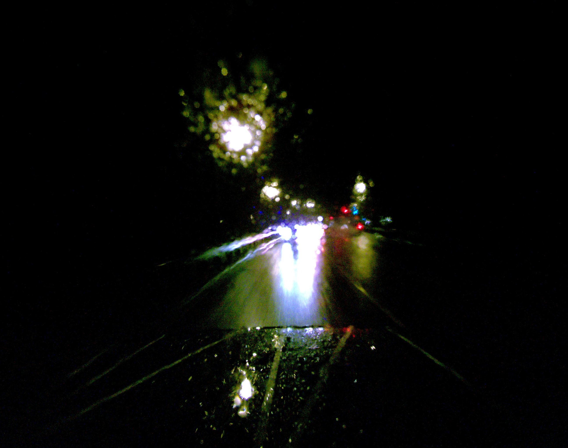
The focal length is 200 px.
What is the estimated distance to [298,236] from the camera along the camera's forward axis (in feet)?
56.3

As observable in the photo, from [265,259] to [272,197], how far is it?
32.9m

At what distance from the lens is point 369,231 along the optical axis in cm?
2664

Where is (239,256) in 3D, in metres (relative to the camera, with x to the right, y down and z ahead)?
(-2.35, 1.54, 10.21)

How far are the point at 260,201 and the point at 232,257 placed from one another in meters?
62.8

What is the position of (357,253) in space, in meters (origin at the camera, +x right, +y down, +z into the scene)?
(3.69, 1.40, 10.11)

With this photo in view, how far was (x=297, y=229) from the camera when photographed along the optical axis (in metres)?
17.2

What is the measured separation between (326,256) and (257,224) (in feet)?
64.5

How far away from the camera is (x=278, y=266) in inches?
312

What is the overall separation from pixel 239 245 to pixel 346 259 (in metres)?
5.35

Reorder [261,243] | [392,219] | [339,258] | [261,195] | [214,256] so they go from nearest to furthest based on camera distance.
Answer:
[214,256] < [339,258] < [261,243] < [392,219] < [261,195]

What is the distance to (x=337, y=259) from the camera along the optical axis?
8.79 metres

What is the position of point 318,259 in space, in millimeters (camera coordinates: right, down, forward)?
(1471, 1471, 8918)

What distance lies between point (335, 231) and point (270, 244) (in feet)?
20.6

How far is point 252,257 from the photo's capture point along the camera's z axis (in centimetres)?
1011

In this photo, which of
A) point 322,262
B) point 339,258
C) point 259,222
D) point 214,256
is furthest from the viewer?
point 259,222

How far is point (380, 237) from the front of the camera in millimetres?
19468

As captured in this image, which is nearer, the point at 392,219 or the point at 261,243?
the point at 261,243

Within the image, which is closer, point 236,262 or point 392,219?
point 236,262

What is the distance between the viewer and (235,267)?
7.69m

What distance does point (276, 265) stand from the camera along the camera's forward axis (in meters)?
8.13

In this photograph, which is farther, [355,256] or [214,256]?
[355,256]

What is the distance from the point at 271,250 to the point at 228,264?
15.9ft
